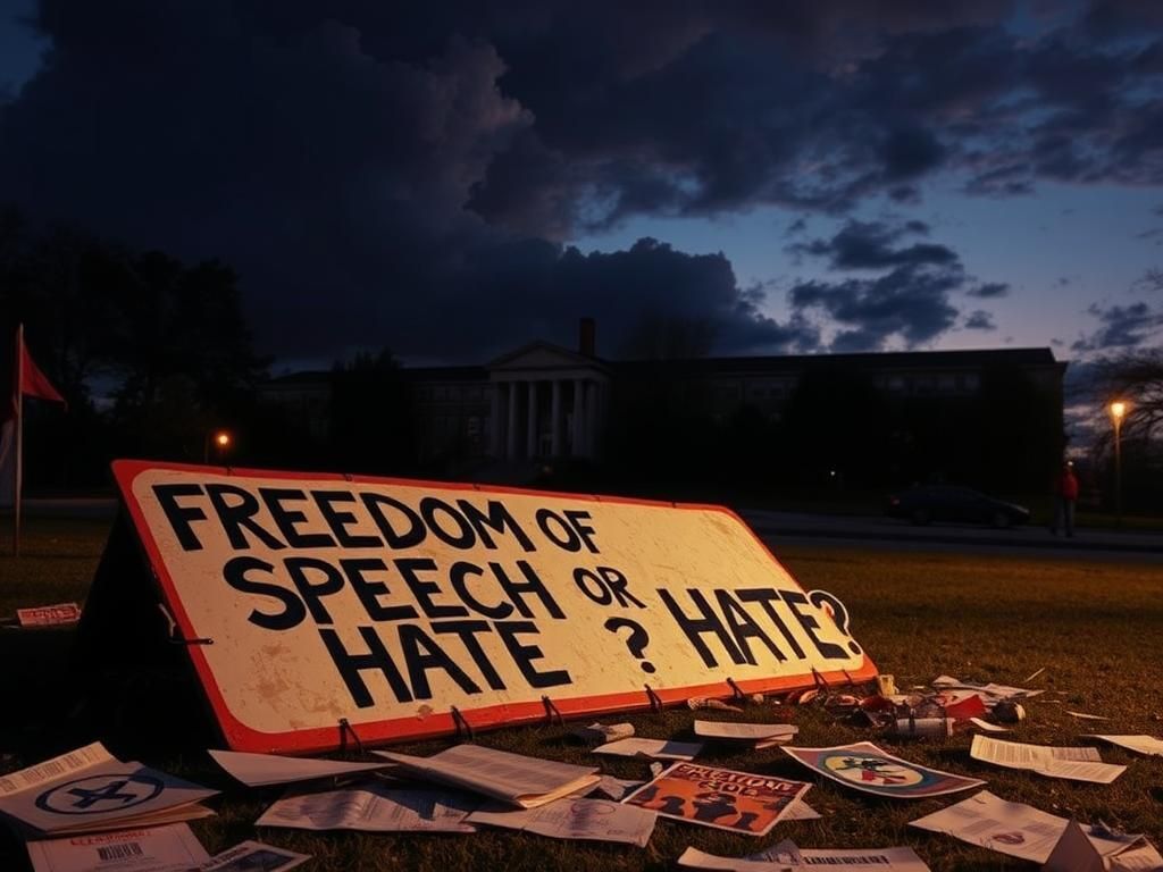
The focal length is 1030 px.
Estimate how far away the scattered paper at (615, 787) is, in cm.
383.6
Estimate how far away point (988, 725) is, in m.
5.049
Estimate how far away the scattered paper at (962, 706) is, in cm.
530.1
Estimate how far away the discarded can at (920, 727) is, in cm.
484.4
